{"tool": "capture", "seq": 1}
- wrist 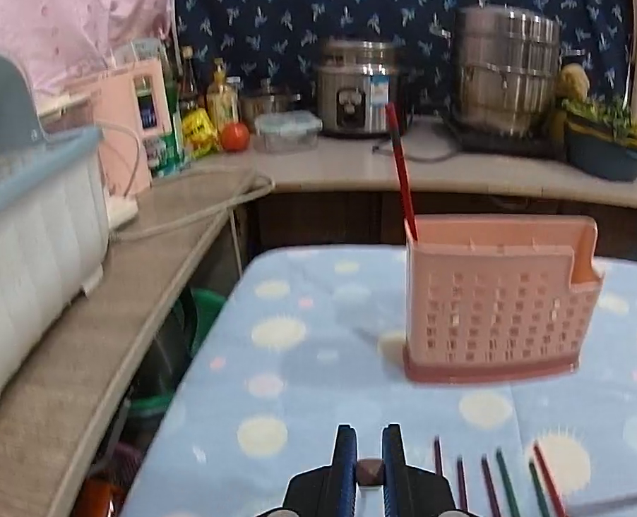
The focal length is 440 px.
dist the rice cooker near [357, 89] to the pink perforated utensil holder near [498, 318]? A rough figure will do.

81 cm

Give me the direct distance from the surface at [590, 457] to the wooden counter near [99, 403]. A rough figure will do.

42 cm

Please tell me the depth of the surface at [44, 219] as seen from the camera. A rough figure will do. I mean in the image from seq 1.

35 cm

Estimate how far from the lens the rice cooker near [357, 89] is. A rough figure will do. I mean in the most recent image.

101 cm

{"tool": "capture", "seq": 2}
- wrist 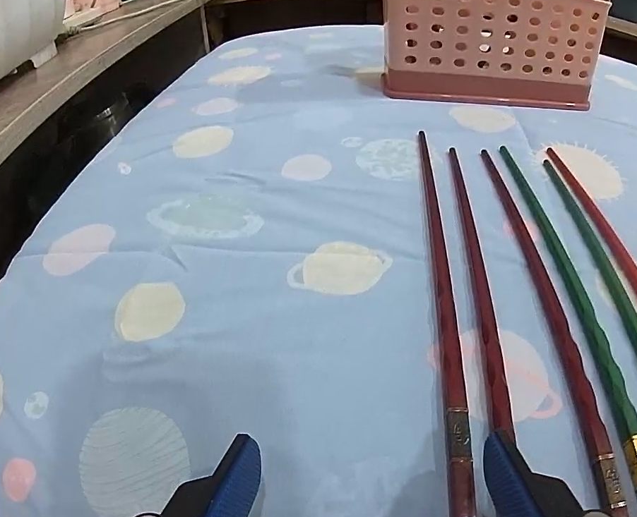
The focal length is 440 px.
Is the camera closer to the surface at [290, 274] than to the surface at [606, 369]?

No

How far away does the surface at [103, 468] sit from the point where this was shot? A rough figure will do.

13 cm

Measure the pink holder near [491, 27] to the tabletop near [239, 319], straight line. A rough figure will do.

28 cm

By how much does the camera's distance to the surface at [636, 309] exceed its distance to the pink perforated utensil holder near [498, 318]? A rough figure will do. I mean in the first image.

11 cm

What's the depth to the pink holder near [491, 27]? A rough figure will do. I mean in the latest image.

28 cm

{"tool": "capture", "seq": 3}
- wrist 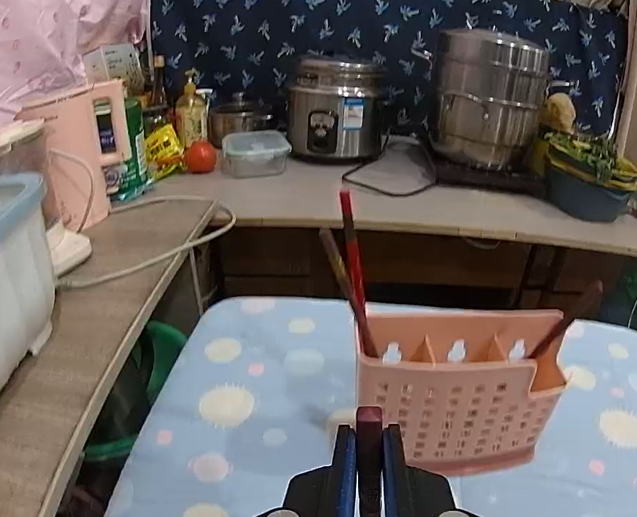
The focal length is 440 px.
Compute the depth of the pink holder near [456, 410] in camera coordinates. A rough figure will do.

32 cm

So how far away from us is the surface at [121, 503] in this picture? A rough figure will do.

33 cm

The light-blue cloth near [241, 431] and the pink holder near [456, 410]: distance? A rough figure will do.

22 cm

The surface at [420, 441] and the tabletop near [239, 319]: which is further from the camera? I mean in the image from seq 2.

The tabletop near [239, 319]

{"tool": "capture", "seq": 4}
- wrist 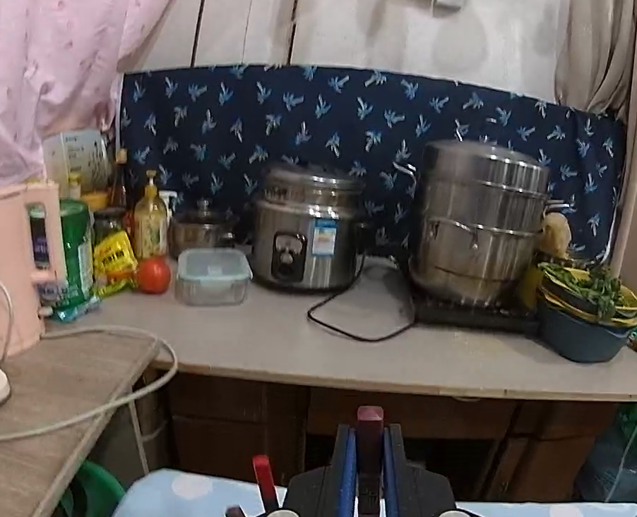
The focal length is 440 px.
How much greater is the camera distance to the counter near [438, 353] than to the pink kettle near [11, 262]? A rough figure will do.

21 cm

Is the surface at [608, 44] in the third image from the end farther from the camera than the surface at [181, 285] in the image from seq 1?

Yes

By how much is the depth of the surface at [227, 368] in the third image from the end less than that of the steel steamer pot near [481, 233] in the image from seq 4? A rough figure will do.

63 cm

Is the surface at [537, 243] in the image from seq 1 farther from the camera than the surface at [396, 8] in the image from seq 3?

No

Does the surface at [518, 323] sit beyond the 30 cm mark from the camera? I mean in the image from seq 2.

No

